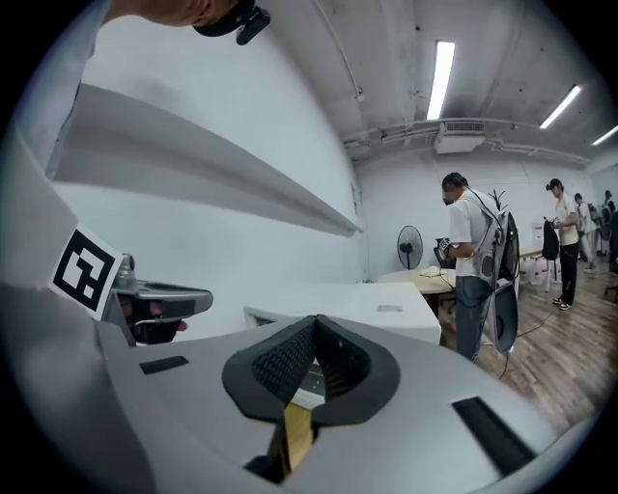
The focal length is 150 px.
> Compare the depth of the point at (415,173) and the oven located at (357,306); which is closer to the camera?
The oven located at (357,306) is closer to the camera.
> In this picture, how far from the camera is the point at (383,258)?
9.1 feet from the camera.
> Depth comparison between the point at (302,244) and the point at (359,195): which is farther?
Looks like the point at (359,195).
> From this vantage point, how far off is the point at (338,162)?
Approximately 5.5 feet.
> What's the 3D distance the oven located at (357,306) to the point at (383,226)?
I'd say 9.6 feet.
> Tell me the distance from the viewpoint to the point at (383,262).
Somewhere near 9.1 feet.
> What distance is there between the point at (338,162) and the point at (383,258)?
I'd say 6.7 feet.
